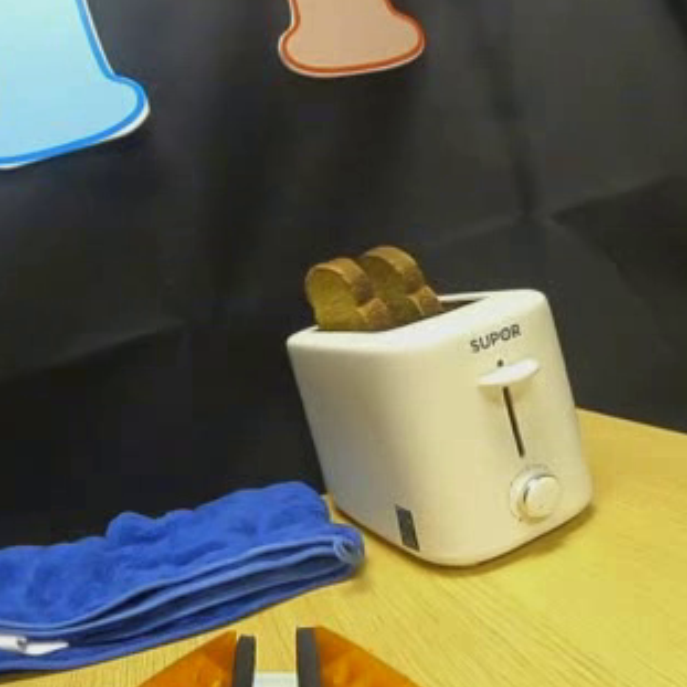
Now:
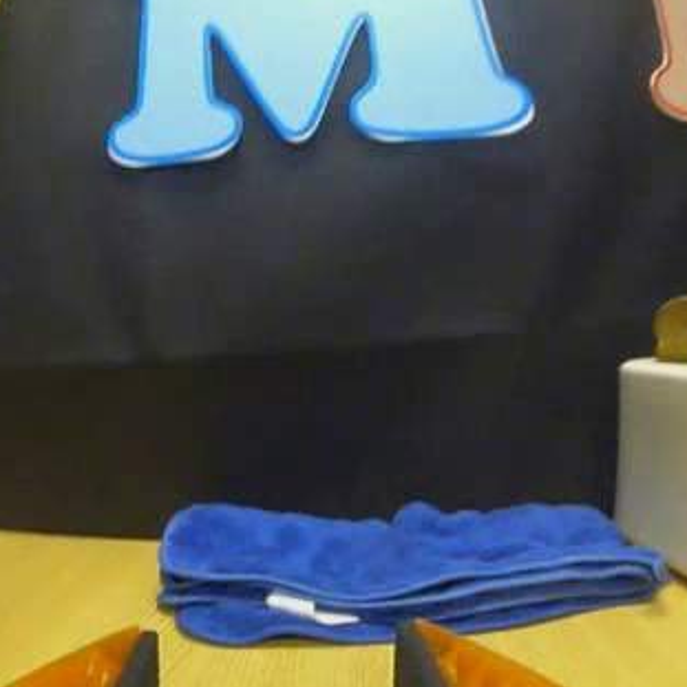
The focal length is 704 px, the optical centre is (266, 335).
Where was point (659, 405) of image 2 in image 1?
[322, 377]
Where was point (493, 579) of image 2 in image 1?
[181, 585]
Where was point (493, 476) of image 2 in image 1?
[196, 471]
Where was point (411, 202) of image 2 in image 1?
[48, 221]
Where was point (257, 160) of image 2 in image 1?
out of view
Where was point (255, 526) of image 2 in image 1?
out of view
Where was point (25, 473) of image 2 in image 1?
out of view
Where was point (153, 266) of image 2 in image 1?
out of view
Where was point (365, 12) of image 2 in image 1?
out of view
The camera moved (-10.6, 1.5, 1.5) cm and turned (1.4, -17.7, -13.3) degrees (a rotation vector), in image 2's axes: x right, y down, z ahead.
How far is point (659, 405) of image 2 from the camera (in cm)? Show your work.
Same point in image 1: (322, 377)
Lens distortion: too large to triangulate
Depth ~ 46.6 cm
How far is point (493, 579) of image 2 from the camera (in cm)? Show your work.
Same point in image 1: (181, 585)
Lens distortion: too large to triangulate
Depth ~ 40.3 cm
